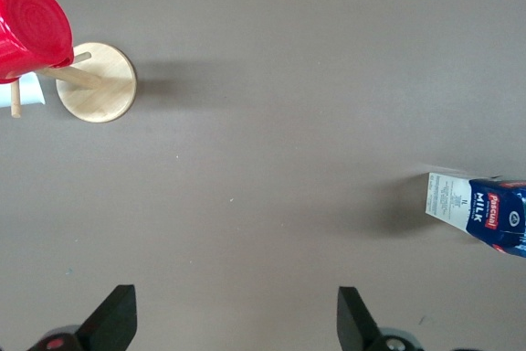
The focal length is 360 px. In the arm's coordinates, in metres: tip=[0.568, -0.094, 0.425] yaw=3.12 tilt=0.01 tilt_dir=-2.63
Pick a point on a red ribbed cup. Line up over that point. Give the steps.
Red ribbed cup: at (14, 29)
Going straight down, the gripper lands at: (249, 191)
Error right in the picture ~ -0.172 m
Error up in the picture ~ 0.167 m
Picture right, in the arm's axes = (cos(yaw), sin(yaw)) = (cos(3.12), sin(3.12)) = (-1.000, 0.022)
Picture up, in the arm's axes = (-sin(yaw), cos(yaw)) = (-0.022, -1.000)
Move = error right * picture right + error up * picture up = -0.172 * (-1.000, 0.022) + 0.167 * (-0.022, -1.000) = (0.168, -0.171) m
New position = tip + move = (0.568, -0.094) + (0.168, -0.171) = (0.736, -0.265) m
Length of the move = sqrt(0.168**2 + (-0.171)**2) = 0.240 m
Already lined up (within 0.02 m)? 0.240 >= 0.02, so no
